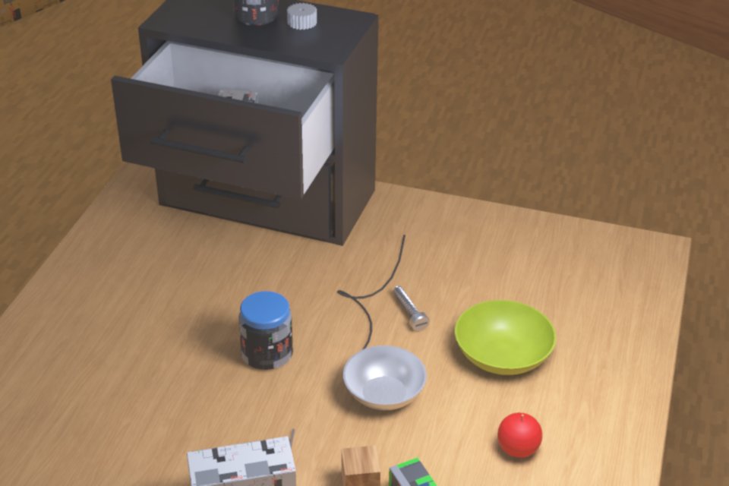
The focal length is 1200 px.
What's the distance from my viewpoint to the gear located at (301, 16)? It's 1.89 metres away.
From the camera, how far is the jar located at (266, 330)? Roughly 1.74 metres from the viewpoint.
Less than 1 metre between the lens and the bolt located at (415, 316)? no
